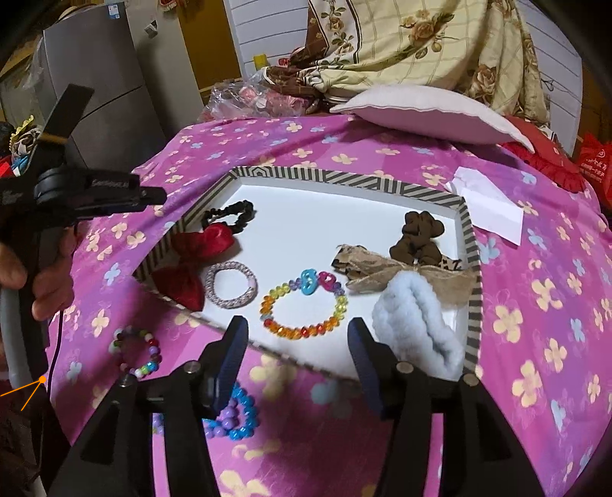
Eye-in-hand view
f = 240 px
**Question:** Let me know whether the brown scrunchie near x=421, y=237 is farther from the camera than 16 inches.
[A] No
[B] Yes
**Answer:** [A]

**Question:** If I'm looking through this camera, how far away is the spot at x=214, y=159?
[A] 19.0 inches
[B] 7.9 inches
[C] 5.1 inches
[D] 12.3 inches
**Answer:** [A]

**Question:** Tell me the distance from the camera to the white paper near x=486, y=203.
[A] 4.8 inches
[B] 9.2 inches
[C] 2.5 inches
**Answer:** [B]

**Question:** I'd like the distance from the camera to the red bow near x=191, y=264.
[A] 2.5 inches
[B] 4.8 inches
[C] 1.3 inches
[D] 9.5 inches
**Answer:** [D]

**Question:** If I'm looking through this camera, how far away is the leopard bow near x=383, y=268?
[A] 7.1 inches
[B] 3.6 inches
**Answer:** [A]

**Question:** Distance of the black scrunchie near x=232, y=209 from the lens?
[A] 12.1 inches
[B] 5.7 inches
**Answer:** [A]

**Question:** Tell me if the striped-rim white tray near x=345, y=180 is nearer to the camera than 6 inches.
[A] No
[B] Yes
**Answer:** [A]

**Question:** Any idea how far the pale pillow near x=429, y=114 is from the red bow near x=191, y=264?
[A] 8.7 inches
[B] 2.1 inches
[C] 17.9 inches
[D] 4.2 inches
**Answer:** [C]

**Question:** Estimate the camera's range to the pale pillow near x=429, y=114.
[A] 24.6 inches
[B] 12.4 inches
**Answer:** [B]

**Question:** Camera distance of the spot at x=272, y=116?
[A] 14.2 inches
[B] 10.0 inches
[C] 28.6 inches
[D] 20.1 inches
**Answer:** [C]

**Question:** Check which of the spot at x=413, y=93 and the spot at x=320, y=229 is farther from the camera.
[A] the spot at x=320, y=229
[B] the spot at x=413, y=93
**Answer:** [B]

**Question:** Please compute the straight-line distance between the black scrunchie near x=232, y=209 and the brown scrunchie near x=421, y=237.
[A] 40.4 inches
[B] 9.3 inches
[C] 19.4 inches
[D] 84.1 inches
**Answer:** [B]

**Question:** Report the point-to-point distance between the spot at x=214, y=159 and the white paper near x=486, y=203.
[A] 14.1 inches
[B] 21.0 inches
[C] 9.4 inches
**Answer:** [B]

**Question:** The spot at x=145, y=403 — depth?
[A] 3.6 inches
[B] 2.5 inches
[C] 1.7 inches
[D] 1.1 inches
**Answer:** [B]

